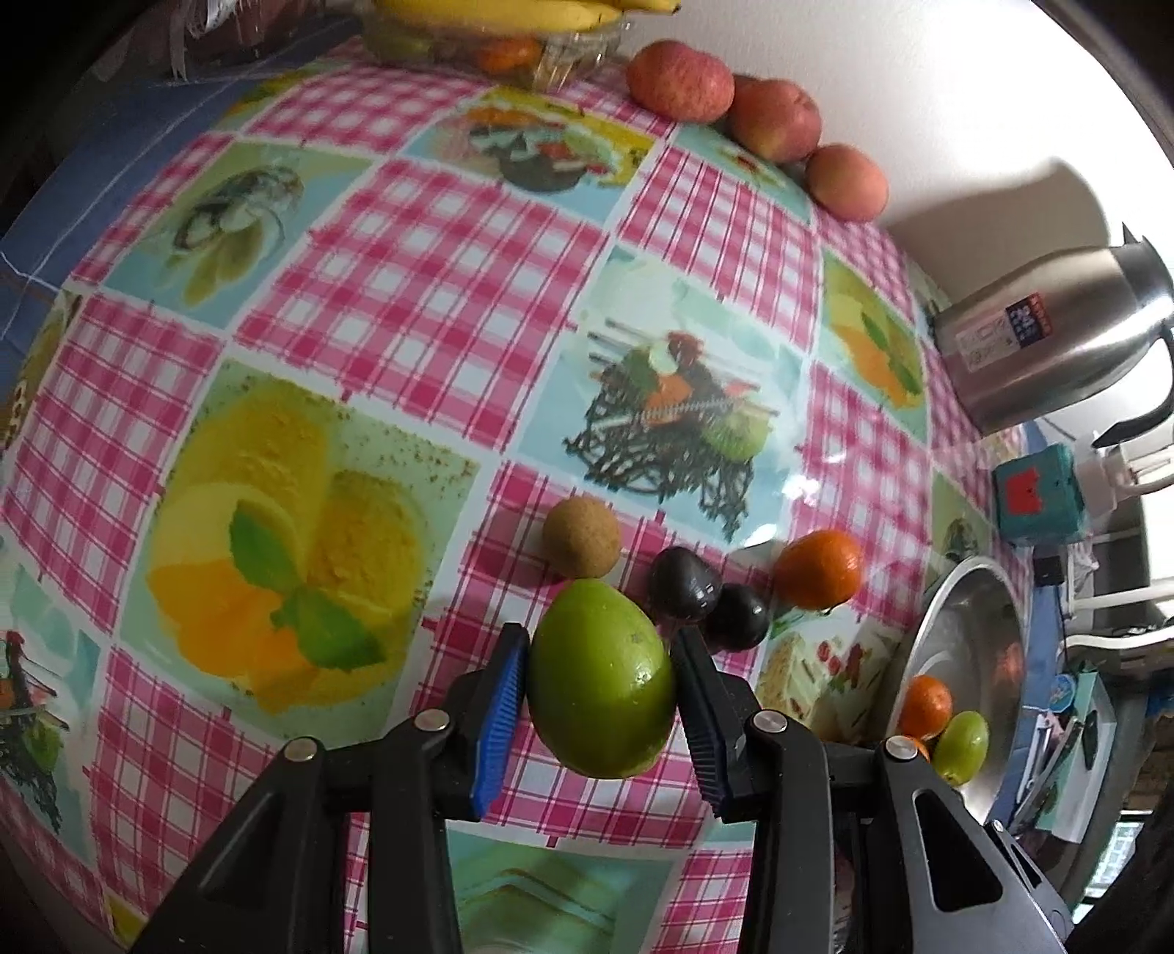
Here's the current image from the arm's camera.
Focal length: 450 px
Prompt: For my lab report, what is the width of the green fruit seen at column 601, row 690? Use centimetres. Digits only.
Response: 3.6

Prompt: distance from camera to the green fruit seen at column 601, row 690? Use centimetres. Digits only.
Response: 9.7

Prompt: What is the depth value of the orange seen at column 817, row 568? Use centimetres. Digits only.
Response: 15.6

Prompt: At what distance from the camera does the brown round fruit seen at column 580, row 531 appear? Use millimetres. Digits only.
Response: 136

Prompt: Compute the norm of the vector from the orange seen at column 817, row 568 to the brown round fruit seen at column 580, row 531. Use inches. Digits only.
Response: 3.6

